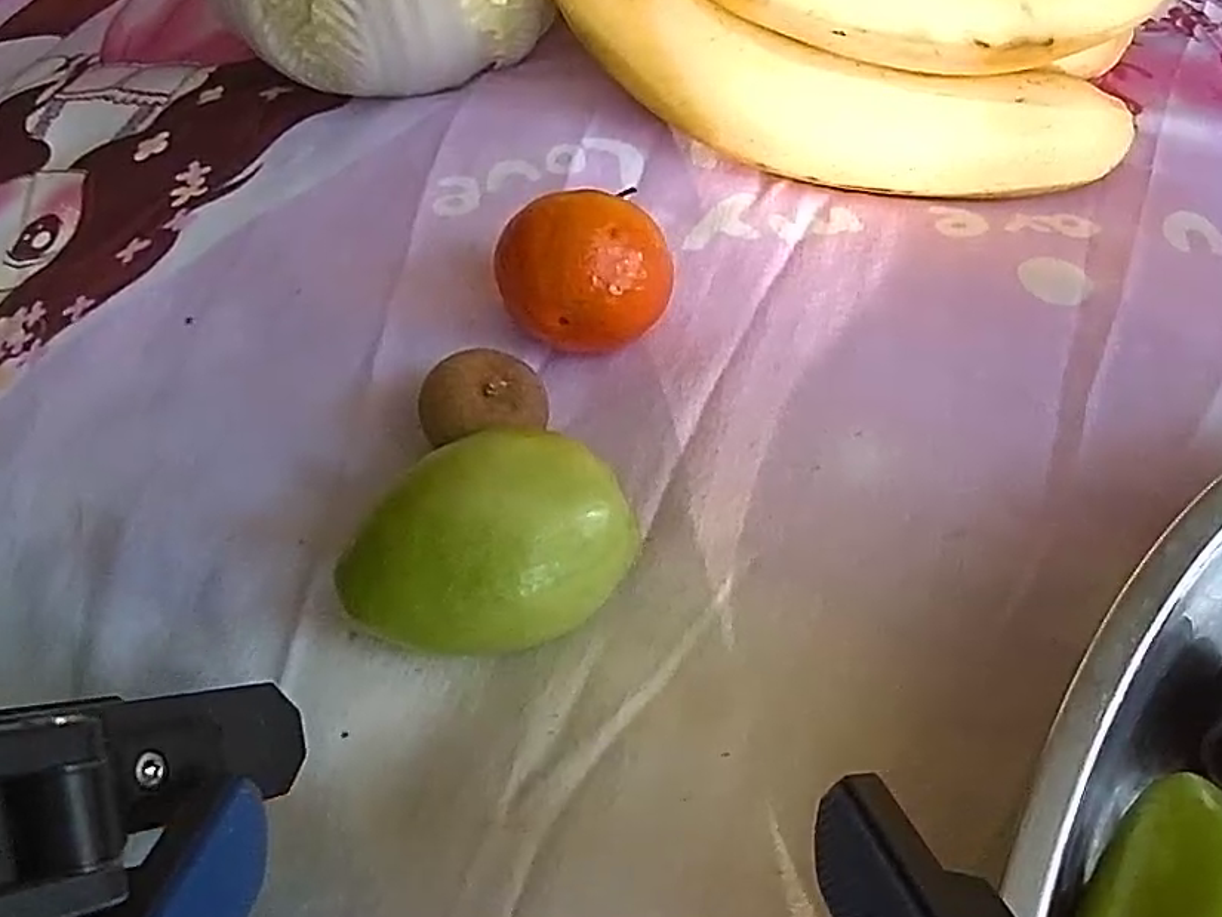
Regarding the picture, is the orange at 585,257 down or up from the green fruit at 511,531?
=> up
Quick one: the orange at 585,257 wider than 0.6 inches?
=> yes
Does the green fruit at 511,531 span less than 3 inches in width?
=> yes
